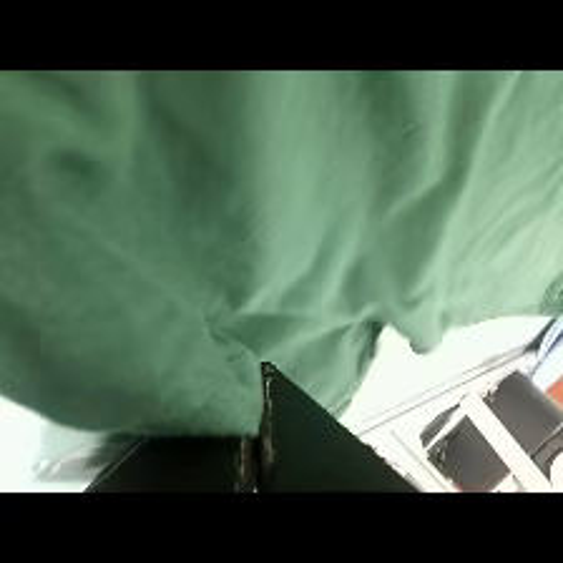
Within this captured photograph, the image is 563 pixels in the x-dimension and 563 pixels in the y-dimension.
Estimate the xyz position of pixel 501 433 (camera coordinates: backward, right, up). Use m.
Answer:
(-0.566, 0.224, -0.134)

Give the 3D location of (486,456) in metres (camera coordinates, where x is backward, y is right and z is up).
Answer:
(-0.606, 0.225, -0.166)

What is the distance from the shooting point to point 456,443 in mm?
637

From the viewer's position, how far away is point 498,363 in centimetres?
60.4

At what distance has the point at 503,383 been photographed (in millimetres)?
647

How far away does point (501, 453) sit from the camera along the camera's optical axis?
55.9 cm

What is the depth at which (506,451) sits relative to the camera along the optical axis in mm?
558

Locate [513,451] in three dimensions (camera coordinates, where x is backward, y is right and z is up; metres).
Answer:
(-0.558, 0.233, -0.148)

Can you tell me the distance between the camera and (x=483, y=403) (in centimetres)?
58.3

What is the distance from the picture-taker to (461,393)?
57.2cm

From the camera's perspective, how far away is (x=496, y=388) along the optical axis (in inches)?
25.43

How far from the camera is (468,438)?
621 mm
